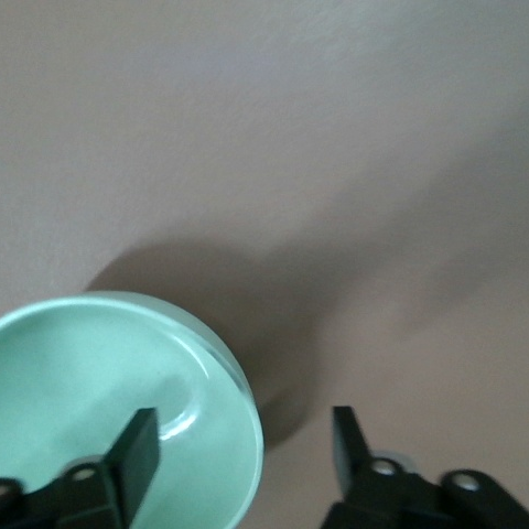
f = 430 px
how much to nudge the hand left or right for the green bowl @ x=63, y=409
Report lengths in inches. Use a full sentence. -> Lining my fingers up with the green bowl @ x=63, y=409 takes a sideways move of 3.7 inches left.
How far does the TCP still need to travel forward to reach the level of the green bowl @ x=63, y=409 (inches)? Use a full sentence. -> The gripper's remaining advance to be level with the green bowl @ x=63, y=409 is 1.8 inches.
